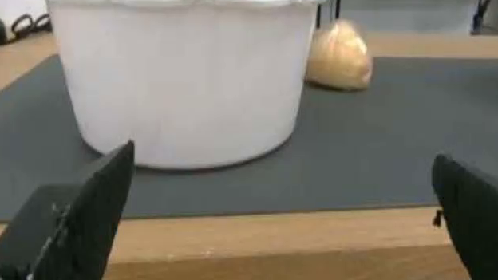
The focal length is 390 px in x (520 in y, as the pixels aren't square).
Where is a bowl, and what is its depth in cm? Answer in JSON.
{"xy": [181, 70], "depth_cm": 26.7}
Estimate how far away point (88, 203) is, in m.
0.102
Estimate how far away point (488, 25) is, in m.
2.010
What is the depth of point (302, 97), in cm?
45.1
